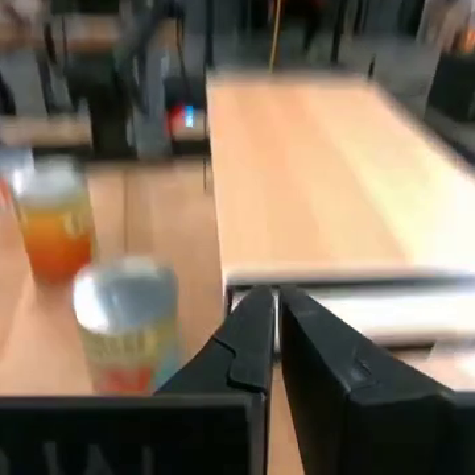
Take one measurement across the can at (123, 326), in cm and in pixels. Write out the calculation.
True size ≈ 5.7 cm
Edge pixels: (78, 328), (175, 324)
Size in the image = √((175 − 78)² + (328 − 324)²) = 97 px
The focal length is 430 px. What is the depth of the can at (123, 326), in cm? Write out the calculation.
Distance from the camera = focal length × true size ÷ size in the image = 430 × 5.7 ÷ 97 = 25.3 cm
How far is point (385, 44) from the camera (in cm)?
537.9
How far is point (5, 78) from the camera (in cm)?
147.8
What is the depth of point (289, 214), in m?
0.266
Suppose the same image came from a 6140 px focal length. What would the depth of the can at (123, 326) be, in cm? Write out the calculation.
Distance from the camera = focal length × true size ÷ size in the image = 6140 × 5.7 ÷ 97 = 360.8 cm
